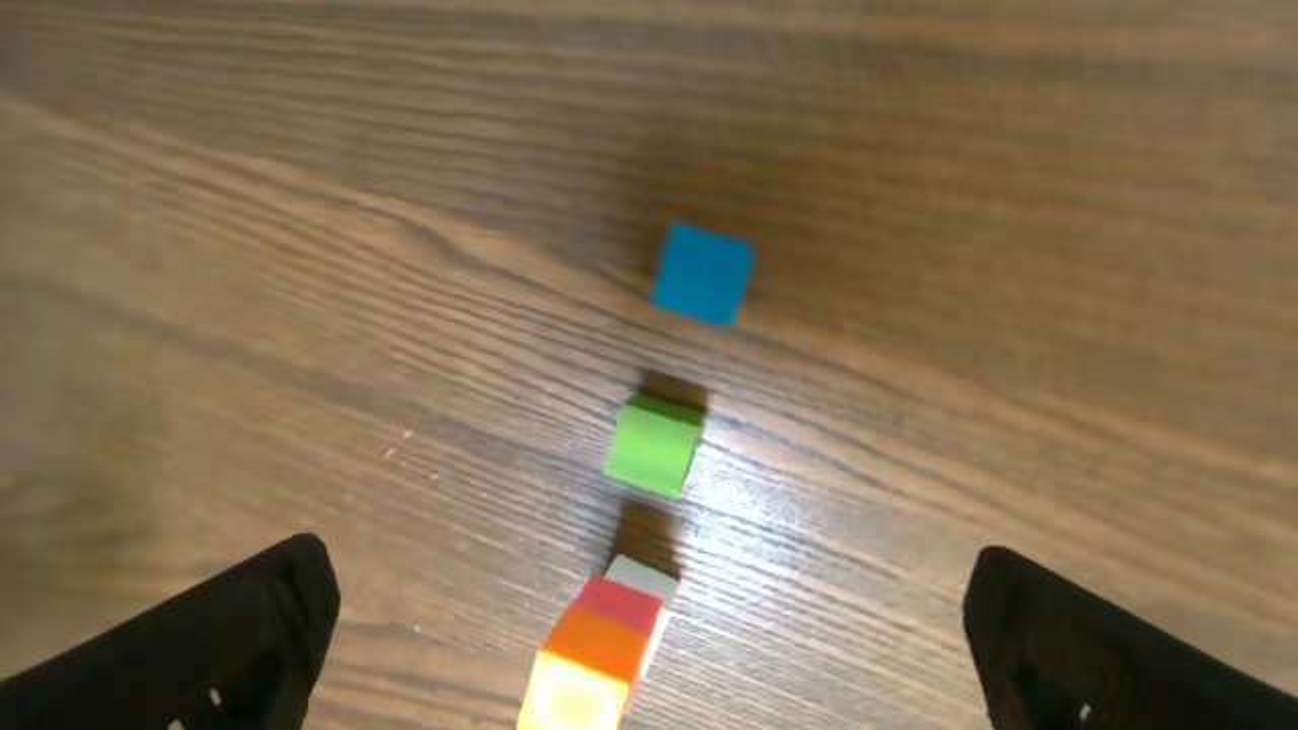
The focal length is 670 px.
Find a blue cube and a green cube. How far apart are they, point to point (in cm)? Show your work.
Blue cube: at (704, 270), depth ~ 20.7 cm
Green cube: at (660, 424), depth ~ 21.4 cm
Difference in the image plane ~ 5.0 cm
Depth difference = 21.4 - 20.7 = 0.7 cm
Distance = sqrt(difference in the image plane**2 + depth difference**2) = sqrt(5.0**2 + 0.7**2) = 5.0 cm
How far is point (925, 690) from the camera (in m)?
0.234
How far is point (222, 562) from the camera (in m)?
0.280
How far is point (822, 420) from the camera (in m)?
0.230
